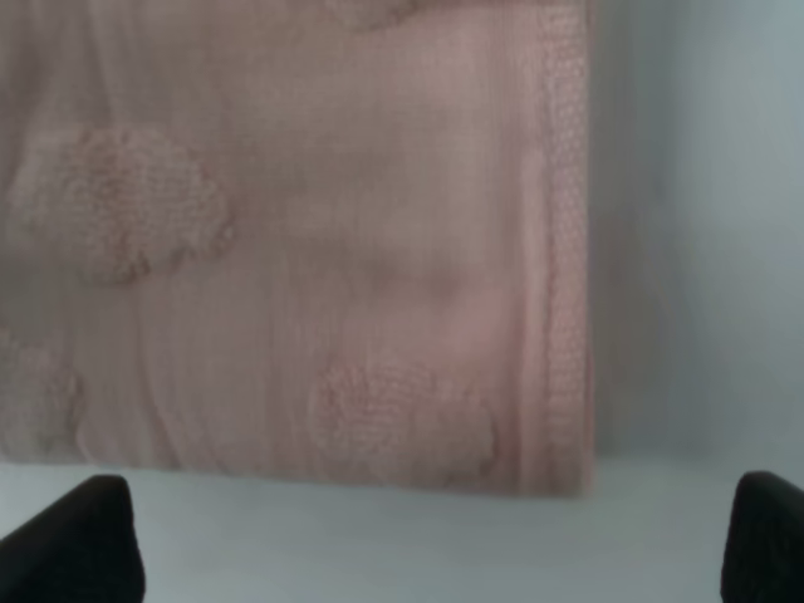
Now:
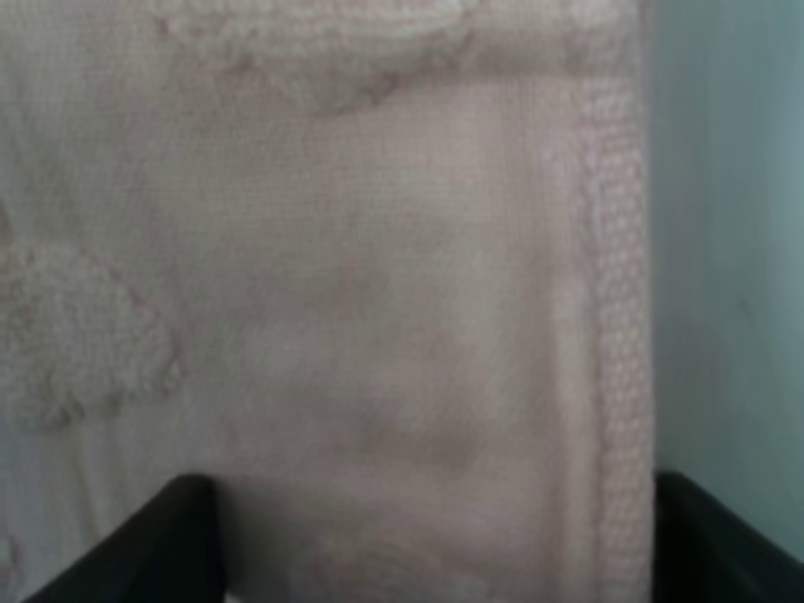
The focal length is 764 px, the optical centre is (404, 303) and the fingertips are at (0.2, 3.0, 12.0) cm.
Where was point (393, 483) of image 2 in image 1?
[394, 316]
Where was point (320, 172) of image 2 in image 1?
[356, 73]
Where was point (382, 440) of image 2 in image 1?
[389, 282]
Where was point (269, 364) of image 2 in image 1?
[305, 226]
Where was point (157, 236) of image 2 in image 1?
[228, 123]
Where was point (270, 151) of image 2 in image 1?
[320, 57]
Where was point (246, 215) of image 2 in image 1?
[298, 106]
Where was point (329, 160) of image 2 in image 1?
[363, 64]
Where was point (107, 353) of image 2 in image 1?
[177, 217]
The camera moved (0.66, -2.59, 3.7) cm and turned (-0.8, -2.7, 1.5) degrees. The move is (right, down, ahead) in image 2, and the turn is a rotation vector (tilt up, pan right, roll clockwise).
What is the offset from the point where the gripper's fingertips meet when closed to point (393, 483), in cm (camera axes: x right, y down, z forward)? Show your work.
Match in image 1: (394, 316)
Lens distortion: small
With the camera's turn undone = (394, 316) rotated by (0.8, 2.7, -1.5) degrees = (430, 305)
Parallax in y = 305 - 483 = -178 px
Pixels from centre = 305 - 303 = 2 px
Depth = (focal length * move down - pixels from centre * move ahead) / parallax = (764 * (-2.59) - 2 * 3.7) / (-178) = (-1978.76 - 7.4) / (-178) = -1986.16 / (-178) = 11.2 cm
Right of the camera = (x - centre x) * depth / focal length = (393 - 404) * 11.2 / 764 = -0.2 cm
Down from the camera = (y - centre y) * depth / focal length = (483 - 303) * 11.2 / 764 = 2.6 cm
From the fingertips = (right, down, depth) - fingertips = (-0.2, 2.6, 11.2) - (0.2, 3.0, 12.0) = (-0.4, -0.4, -0.8) cm
Is that point where the fingertips would close? yes
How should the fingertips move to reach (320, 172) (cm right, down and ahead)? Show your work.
Match in image 1: (356, 73)
Lens distortion: small
With the camera's turn undone = (356, 73) rotated by (0.8, 2.7, -1.5) degrees = (386, 63)
Parallax in y = 63 - 172 = -109 px
Pixels from centre = 63 - 303 = -240 px
Depth = (focal length * move down - pixels from centre * move ahead) / parallax = (764 * (-2.59) - (-240) * 3.7) / (-109) = (-1978.76 - (-888)) / (-109) = -1090.76 / (-109) = 10.0 cm
Right of the camera = (x - centre x) * depth / focal length = (320 - 404) * 10.0 / 764 = -1.1 cm
Down from the camera = (y - centre y) * depth / focal length = (172 - 303) * 10.0 / 764 = -1.7 cm
From the fingertips = (right, down, depth) - fingertips = (-1.1, -1.7, 10.0) - (0.2, 3.0, 12.0) = (-1.3, -4.7, -2.0) cm
Is that point where the fingertips would close? no
